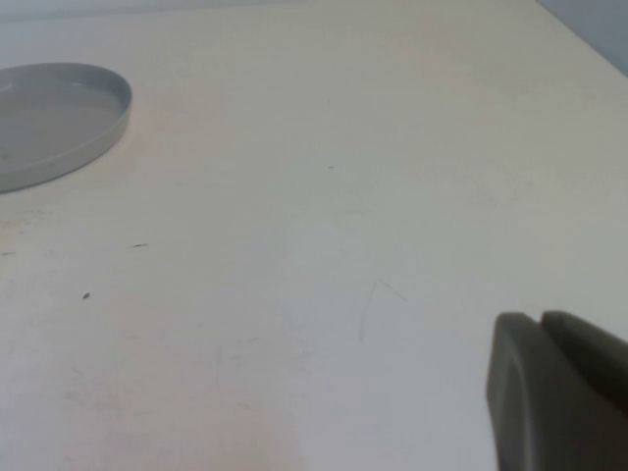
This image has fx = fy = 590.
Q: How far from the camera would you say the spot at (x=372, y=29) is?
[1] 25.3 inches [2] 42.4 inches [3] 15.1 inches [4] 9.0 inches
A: 1
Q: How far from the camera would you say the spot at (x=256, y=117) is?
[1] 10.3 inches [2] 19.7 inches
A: 2
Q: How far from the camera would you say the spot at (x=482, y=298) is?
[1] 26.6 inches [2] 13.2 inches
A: 2
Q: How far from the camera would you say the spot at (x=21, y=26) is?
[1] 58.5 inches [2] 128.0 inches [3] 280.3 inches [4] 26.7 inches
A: 4
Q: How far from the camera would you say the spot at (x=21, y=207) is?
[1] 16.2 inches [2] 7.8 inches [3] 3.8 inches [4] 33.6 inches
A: 1
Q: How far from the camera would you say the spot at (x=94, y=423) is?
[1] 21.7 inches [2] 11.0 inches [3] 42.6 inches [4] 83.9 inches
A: 2
